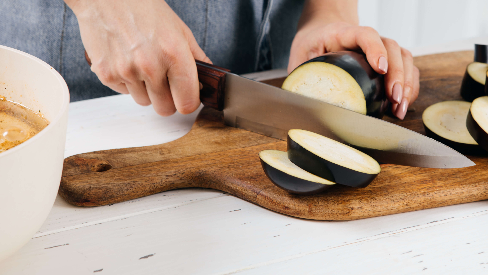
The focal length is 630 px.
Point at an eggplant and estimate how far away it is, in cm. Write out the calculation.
Location: (341, 82)
Opposite edges: (293, 70), (385, 94)
Apparent span = √((385 - 293)² + (94 - 70)²) = 95 px
Physical span ≈ 8.4 cm
Depth = focal length × physical span / apparent span = 630 × 8.4 / 95 = 55.7 cm
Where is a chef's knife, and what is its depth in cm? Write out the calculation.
Location: (317, 119)
Opposite edges: (199, 80), (471, 165)
Apparent span = √((471 - 199)² + (165 - 80)²) = 285 px
Physical span ≈ 24.4 cm
Depth = focal length × physical span / apparent span = 630 × 24.4 / 285 = 53.9 cm
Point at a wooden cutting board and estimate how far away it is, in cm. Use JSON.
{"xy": [250, 181], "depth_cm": 49.4}
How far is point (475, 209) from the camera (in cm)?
49.4
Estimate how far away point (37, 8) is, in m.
0.645
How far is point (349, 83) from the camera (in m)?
0.546
